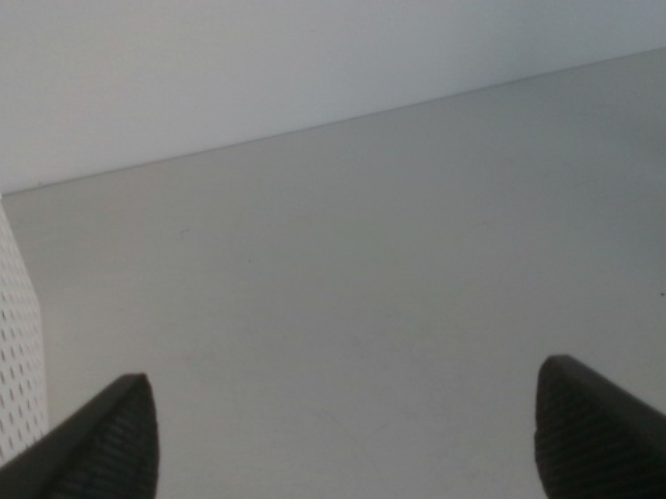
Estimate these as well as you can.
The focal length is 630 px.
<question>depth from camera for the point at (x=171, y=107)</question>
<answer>25.2 inches.</answer>
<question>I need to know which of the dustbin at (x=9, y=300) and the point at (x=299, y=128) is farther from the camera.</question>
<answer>That would be the point at (x=299, y=128).</answer>
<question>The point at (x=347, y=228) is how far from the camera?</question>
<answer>Somewhere near 23.4 inches.</answer>
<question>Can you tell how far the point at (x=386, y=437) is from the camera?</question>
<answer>The point at (x=386, y=437) sits about 16.9 inches away.</answer>
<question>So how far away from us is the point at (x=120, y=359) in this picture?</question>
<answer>I'd estimate 19.1 inches.</answer>
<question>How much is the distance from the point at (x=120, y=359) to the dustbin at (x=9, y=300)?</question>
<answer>Looks like 4.7 inches.</answer>
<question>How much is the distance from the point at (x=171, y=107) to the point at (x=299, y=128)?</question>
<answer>approx 5.8 inches</answer>
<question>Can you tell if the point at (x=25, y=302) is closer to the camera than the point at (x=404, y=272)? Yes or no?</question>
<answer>Yes</answer>
